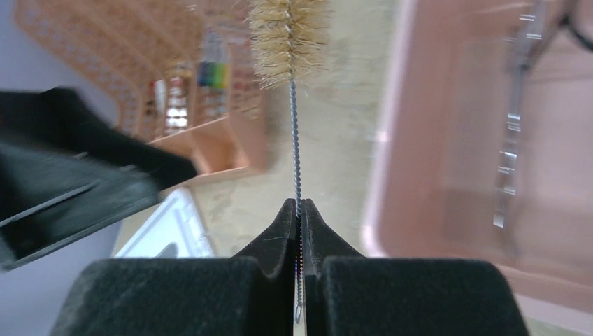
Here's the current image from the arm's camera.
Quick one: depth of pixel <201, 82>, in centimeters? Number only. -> 49.1
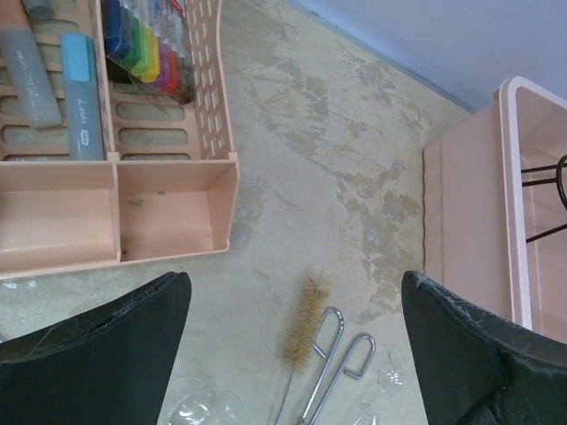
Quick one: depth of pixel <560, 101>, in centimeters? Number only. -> 40.0
